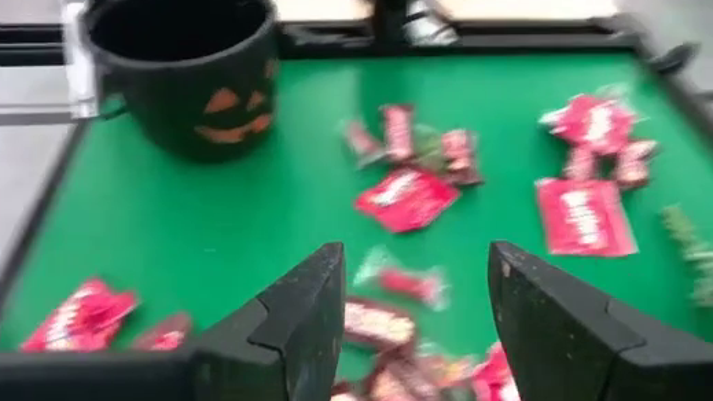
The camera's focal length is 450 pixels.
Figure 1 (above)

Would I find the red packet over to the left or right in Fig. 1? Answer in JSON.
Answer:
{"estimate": "right"}
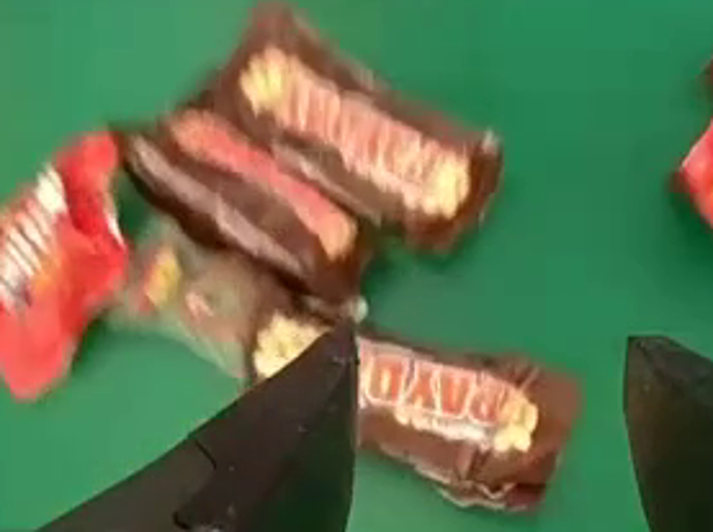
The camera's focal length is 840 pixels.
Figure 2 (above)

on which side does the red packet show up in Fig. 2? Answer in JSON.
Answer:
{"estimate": "left"}
